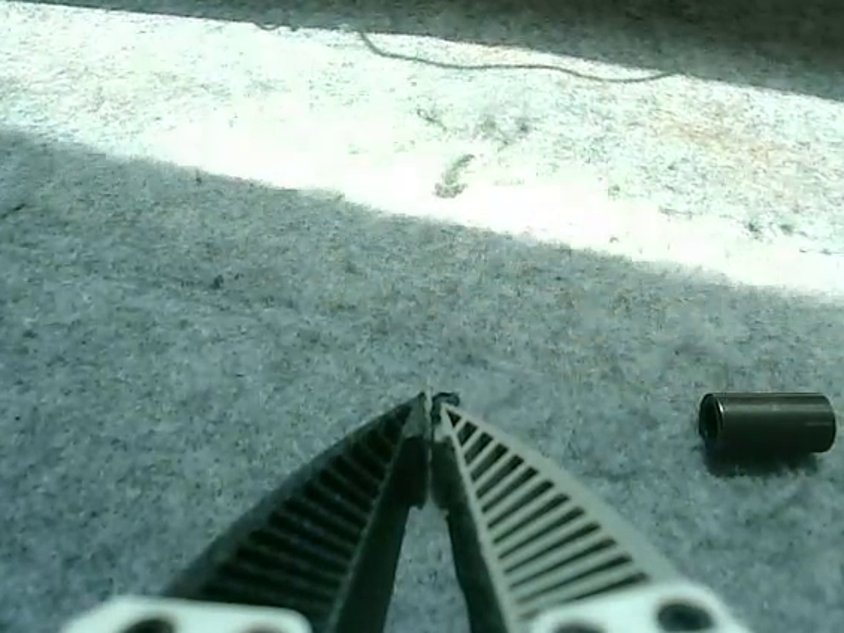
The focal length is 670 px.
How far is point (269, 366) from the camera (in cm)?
21.9
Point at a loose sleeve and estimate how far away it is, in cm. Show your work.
Position in the image: (768, 421)
Endpoints: (767, 393), (767, 457)
Size in pixels = 457 - 393 = 64 px
Physical size ≈ 1.9 cm
Depth = focal length * physical size / size in pixels = 670 * 1.9 / 64 = 19.9 cm
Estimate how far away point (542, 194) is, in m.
0.270
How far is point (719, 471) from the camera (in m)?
0.202
